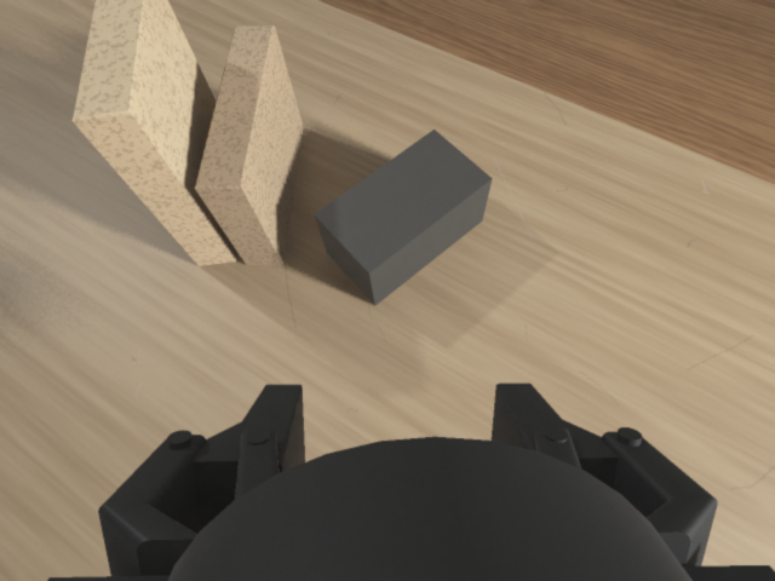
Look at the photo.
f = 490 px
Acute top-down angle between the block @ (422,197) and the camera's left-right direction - 40°
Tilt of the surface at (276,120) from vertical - 0°
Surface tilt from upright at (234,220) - 0°
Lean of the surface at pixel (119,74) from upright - 90°
